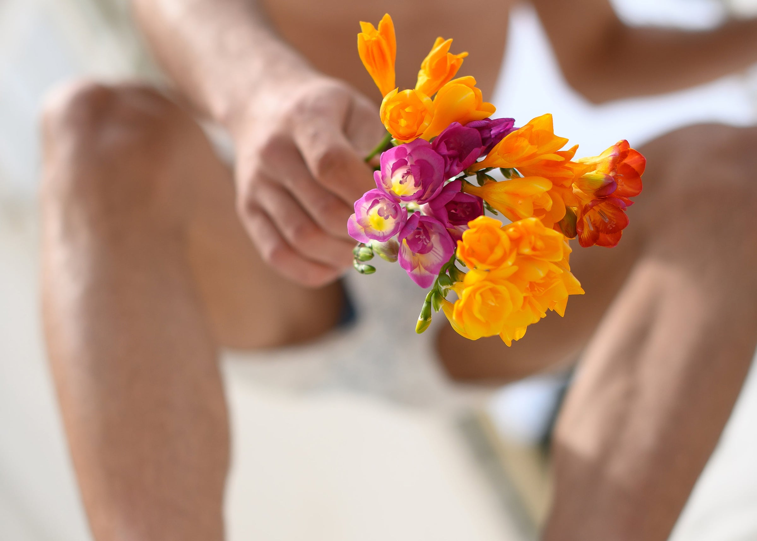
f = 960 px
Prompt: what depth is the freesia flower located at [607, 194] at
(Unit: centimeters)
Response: 47.0

